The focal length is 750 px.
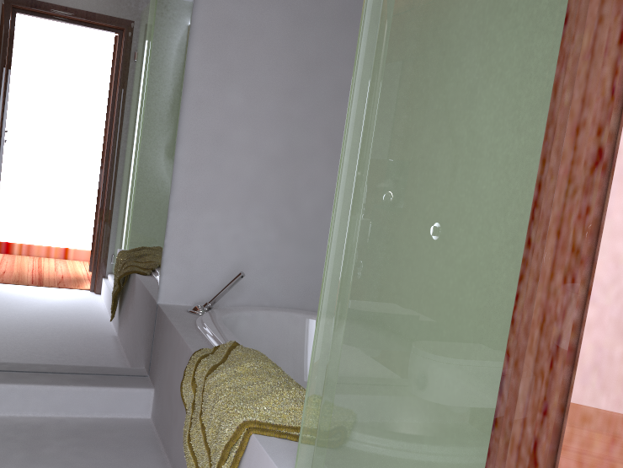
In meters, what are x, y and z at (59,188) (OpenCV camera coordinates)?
(-1.01, -0.18, 3.04)

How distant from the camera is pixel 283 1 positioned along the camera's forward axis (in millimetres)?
3278

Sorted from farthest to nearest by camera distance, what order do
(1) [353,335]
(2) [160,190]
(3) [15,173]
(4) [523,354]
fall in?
1. (2) [160,190]
2. (3) [15,173]
3. (1) [353,335]
4. (4) [523,354]

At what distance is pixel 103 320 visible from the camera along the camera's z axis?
316cm

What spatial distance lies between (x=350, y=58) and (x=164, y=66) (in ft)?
2.76

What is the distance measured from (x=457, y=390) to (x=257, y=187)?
91.7 inches

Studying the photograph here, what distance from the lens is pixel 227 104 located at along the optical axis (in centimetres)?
325

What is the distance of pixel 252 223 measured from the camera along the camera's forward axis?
11.0ft

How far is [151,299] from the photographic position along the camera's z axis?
3.21 metres

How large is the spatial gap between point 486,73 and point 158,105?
2.21 metres

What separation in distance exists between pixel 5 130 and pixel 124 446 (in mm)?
1298

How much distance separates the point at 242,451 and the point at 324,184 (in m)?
1.80

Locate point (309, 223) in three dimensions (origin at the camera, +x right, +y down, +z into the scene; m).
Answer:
(-0.01, -0.05, 3.44)

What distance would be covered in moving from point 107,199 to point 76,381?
29.7 inches

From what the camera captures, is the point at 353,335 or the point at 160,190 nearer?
the point at 353,335

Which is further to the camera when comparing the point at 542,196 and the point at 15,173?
the point at 15,173

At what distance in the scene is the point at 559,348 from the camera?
2.32 feet

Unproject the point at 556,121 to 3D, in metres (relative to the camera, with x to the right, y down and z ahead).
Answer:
(0.26, -0.12, 0.80)

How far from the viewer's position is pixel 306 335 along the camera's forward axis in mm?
3300

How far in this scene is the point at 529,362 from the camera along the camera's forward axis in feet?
2.45

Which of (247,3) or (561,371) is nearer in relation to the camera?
(561,371)

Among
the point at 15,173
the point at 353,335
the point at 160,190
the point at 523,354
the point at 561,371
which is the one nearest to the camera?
the point at 561,371

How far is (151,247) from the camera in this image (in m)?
3.19
